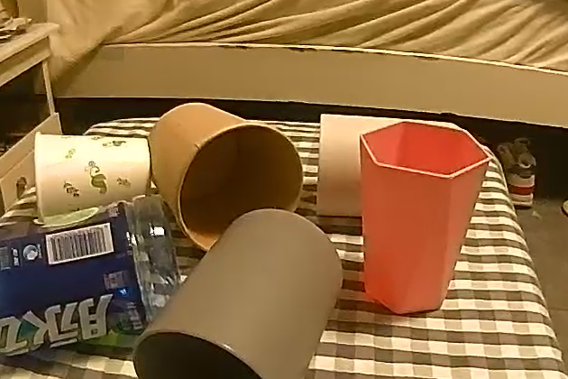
<question>Sliding the blue-labelled bottle at pixel (75, 295) away from the brown paper cup at pixel (228, 182)? Push it right or left, as the camera sees it?</question>
<answer>Left.</answer>
<question>Scanning sideways across the image, starting from which edge, left or right, would the pink hexagonal cup at pixel (422, 218) turn up sooner?</question>
<answer>Right.</answer>
<question>If pixel size alone were used to judge real size, would that method overestimate or underestimate the white printed cup at pixel (88, 173) relative to the grey cup at pixel (242, 327)?</question>
<answer>Underestimate.</answer>
<question>If a printer prints this photo starting from its top edge, which of the blue-labelled bottle at pixel (75, 295) or the white printed cup at pixel (88, 173) gets printed first?</question>
<answer>The white printed cup.</answer>
<question>If the image were rotated 180 degrees, which side of the brown paper cup at pixel (228, 182) would the white printed cup at pixel (88, 173) be on, left or right?</question>
<answer>Right.</answer>
<question>Drawing a vertical line through the blue-labelled bottle at pixel (75, 295), how many of the grey cup at pixel (242, 327) and the blue-labelled bottle at pixel (75, 295) lie strictly to its left in the picture: none or one?</question>
<answer>None.</answer>
